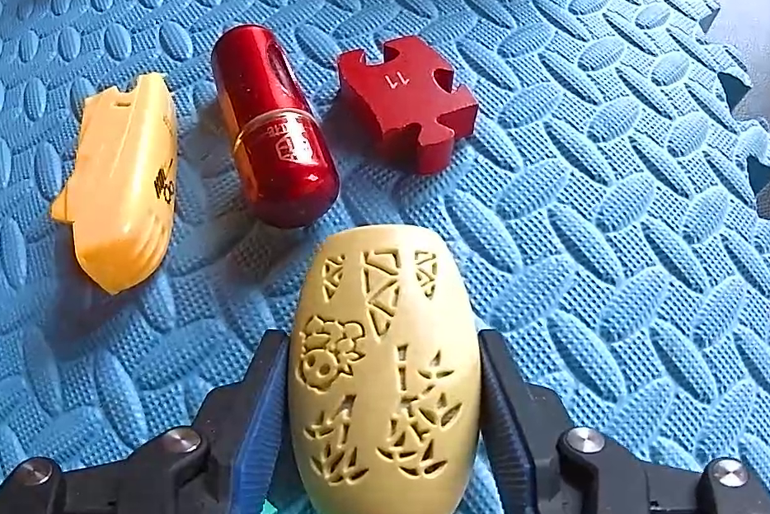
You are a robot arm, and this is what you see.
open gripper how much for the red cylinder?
about 24 millimetres
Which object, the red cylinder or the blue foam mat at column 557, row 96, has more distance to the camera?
the blue foam mat
